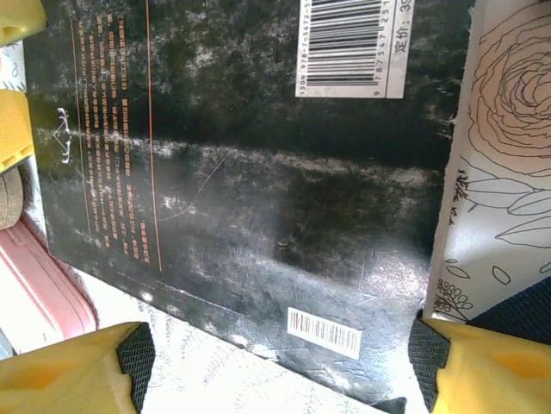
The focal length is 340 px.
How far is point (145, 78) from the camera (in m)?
0.12
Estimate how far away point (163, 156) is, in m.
0.13
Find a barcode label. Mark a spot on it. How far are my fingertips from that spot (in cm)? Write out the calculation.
Where the fingertips would meet: at (282, 335), depth ~ 9.3 cm
Barcode label: at (352, 47), depth ~ 8.6 cm
Forward = object depth - fingertip depth = 8.6 - 9.3 = -0.7 cm
Right of the fingertips ~ 1.8 cm
Down from the fingertips ~ -7.6 cm
Straight-line distance = sqrt(forward**2 + right**2 + down**2) = sqrt((-0.7)**2 + 1.8**2 + (-7.6)**2) = 7.8 cm
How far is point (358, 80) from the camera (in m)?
0.09
